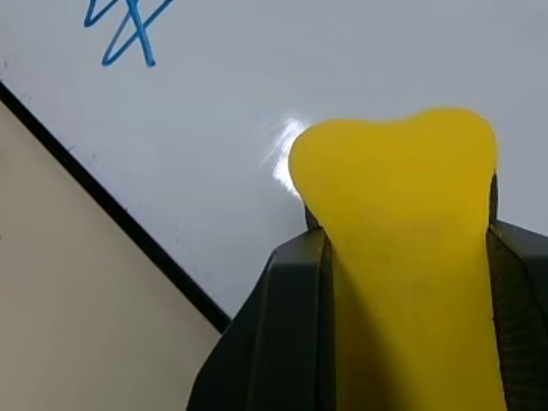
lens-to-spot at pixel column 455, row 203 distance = 9.6 centimetres
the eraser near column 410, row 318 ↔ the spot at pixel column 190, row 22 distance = 15.0 centimetres
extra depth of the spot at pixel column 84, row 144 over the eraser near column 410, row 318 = 11.7 centimetres
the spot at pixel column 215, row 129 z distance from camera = 19.0 centimetres
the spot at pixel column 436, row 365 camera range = 8.6 centimetres
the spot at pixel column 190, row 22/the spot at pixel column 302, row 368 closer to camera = the spot at pixel column 302, row 368
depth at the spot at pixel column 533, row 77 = 16.0 centimetres
